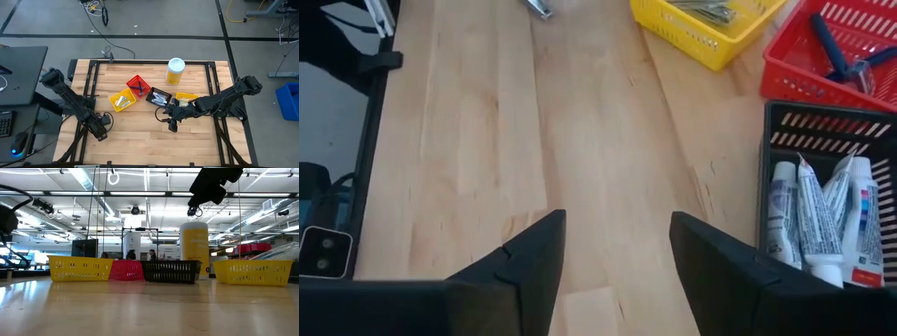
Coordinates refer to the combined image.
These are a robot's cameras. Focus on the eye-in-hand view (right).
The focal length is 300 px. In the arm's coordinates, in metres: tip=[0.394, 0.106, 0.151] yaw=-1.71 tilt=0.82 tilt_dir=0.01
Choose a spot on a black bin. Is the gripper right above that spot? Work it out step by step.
Black bin: pixel (785, 122)
Spot straight below the gripper: (639, 274)
Error right in the image ≈ 0.129 m
Error up in the image ≈ 0.113 m
Image right, in the arm's axes = (cos(yaw), sin(yaw)) = (cos(-1.71), sin(-1.71)) = (-0.139, -0.990)
Image up, in the arm's axes = (-sin(yaw), cos(yaw)) = (0.990, -0.139)
Move = error right * image right + error up * image up = 0.129 * (-0.139, -0.990) + 0.113 * (0.990, -0.139) = (0.094, -0.143) m
Goal = tip + move = (0.394, 0.106) + (0.094, -0.143) = (0.488, -0.037) m
Length of the move = sqrt(0.094^2 + (-0.143)^2) = 0.171 m
Lined up (within 0.02 m)? 0.171 >= 0.02, so no
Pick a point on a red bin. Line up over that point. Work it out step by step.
Red bin: pixel (836, 69)
Spot straight below the gripper: (639, 274)
Error right in the image ≈ 0.200 m
Error up in the image ≈ 0.181 m
Image right, in the arm's axes = (cos(yaw), sin(yaw)) = (cos(-1.71), sin(-1.71)) = (-0.139, -0.990)
Image up, in the arm's axes = (-sin(yaw), cos(yaw)) = (0.990, -0.139)
Move = error right * image right + error up * image up = 0.200 * (-0.139, -0.990) + 0.181 * (0.990, -0.139) = (0.151, -0.223) m
Goal = tip + move = (0.394, 0.106) + (0.151, -0.223) = (0.545, -0.117) m
Length of the move = sqrt(0.151^2 + (-0.223)^2) = 0.269 m
Lined up to begin with (within 0.02 m)? 0.269 >= 0.02, so no
